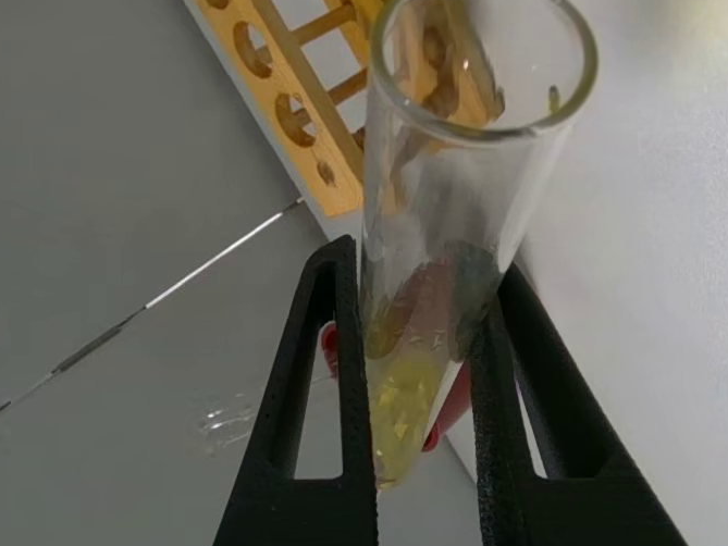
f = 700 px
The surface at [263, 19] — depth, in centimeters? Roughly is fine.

It's about 25cm away.

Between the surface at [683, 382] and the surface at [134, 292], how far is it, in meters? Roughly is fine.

Close to 0.32m.

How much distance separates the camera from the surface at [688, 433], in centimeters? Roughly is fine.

34cm from the camera.

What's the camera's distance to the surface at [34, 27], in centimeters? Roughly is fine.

Roughly 42cm from the viewpoint.

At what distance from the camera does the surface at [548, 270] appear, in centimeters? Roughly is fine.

Around 35cm.

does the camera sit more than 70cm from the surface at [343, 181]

no

